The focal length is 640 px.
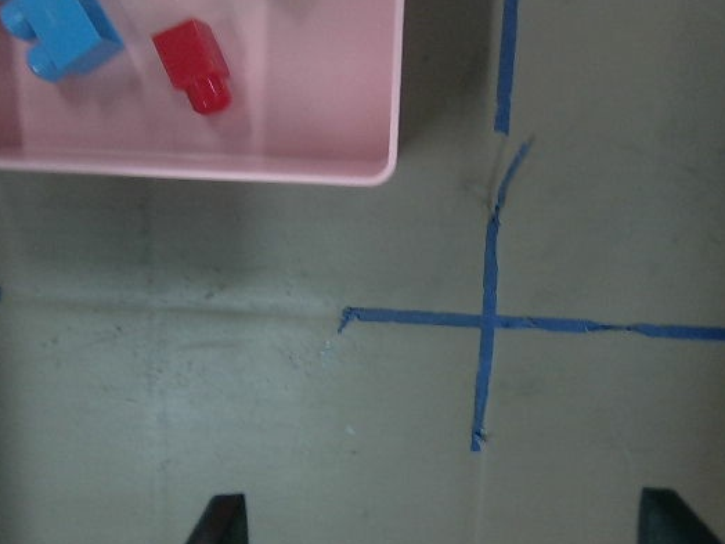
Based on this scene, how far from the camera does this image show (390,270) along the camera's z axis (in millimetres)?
465

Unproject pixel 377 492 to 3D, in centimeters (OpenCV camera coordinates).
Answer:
(1.1, 17.0, 49.7)

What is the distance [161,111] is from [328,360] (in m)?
0.215

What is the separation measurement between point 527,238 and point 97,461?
37.7cm

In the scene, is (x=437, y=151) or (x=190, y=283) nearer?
(x=437, y=151)

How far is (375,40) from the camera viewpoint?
1.427ft

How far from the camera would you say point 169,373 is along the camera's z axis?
1.639 feet

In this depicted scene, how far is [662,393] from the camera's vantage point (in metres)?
0.457

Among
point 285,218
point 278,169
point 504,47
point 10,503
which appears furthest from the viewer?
point 10,503

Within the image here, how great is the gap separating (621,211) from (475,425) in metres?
0.188

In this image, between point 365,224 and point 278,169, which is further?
point 365,224

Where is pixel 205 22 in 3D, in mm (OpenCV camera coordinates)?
(-107, -171, 447)

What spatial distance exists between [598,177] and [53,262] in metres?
0.403

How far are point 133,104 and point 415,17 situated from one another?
207 mm

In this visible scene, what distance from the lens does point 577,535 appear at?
48.4cm

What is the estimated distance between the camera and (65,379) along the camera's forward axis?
1.676ft

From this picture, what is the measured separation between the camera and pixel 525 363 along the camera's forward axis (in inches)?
18.31

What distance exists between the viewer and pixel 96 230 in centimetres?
48.6

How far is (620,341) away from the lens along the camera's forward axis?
454 mm

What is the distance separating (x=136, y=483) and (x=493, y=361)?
0.980 ft

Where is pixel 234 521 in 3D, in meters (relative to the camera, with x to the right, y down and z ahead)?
(-0.027, 0.052, 0.135)

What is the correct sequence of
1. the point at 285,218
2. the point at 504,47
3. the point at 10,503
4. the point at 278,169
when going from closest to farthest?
the point at 278,169
the point at 504,47
the point at 285,218
the point at 10,503
